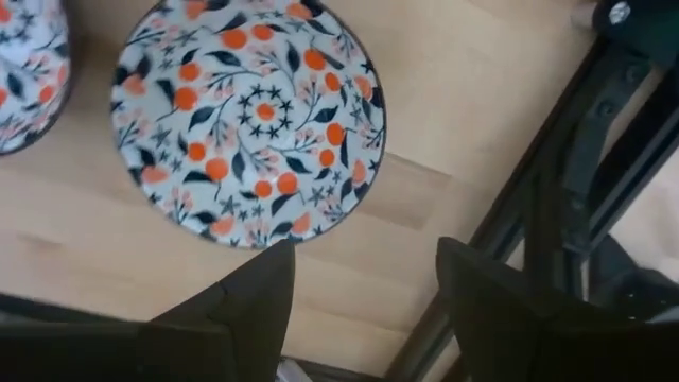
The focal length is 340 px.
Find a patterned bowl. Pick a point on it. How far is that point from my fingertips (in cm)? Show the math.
Where the fingertips would meet: at (369, 251), depth ~ 10.9 cm
Patterned bowl: at (248, 116), depth ~ 19.2 cm
Forward = object depth - fingertip depth = 19.2 - 10.9 = 8.3 cm
Right of the fingertips ~ -6.0 cm
Down from the fingertips ~ -6.2 cm
Distance = sqrt(forward**2 + right**2 + down**2) = sqrt(8.3**2 + (-6.0)**2 + (-6.2)**2) = 12.0 cm
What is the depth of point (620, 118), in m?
0.21
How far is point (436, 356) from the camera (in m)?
0.27
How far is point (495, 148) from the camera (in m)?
0.22
